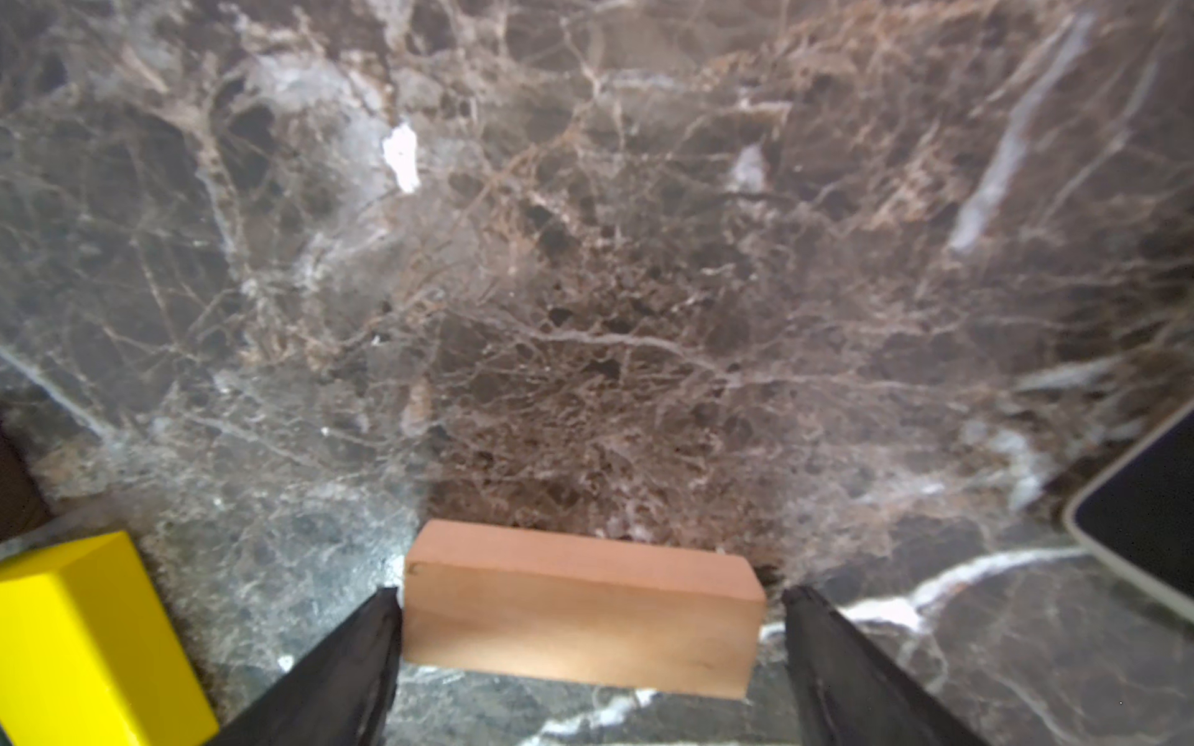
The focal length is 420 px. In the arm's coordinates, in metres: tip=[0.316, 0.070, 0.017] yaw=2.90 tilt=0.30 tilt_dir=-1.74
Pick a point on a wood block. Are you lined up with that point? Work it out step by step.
Wood block: pixel (520, 602)
Spot straight below the gripper: (595, 613)
Error right in the picture ≈ -0.015 m
Error up in the picture ≈ 0.010 m
Picture right, in the arm's axes = (cos(yaw), sin(yaw)) = (cos(2.90), sin(2.90)) = (-0.971, 0.239)
Picture up, in the arm's axes = (-sin(yaw), cos(yaw)) = (-0.239, -0.971)
Move = error right × picture right + error up × picture up = -0.015 × (-0.971, 0.239) + 0.010 × (-0.239, -0.971) = (0.012, -0.013) m
Goal = tip + move = (0.316, 0.070) + (0.012, -0.013) = (0.328, 0.057) m
Length of the move = √(0.012² + (-0.013)²) = 0.018 m
Lined up (within 0.02 m)? 0.018 < 0.02, so yes
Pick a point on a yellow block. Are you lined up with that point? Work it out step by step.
Yellow block: pixel (97, 677)
Spot straight below the gripper: (595, 613)
Error right in the picture ≈ -0.106 m
Error up in the picture ≈ -0.010 m
Picture right, in the arm's axes = (cos(yaw), sin(yaw)) = (cos(2.90), sin(2.90)) = (-0.971, 0.239)
Picture up, in the arm's axes = (-sin(yaw), cos(yaw)) = (-0.239, -0.971)
Move = error right × picture right + error up × picture up = -0.106 × (-0.971, 0.239) + (-0.010) × (-0.239, -0.971) = (0.105, -0.016) m
Goal = tip + move = (0.316, 0.070) + (0.105, -0.016) = (0.421, 0.054) m
Length of the move = √(0.105² + (-0.016)²) = 0.106 m
Lined up (within 0.02 m)? 0.106 ≥ 0.02, so no
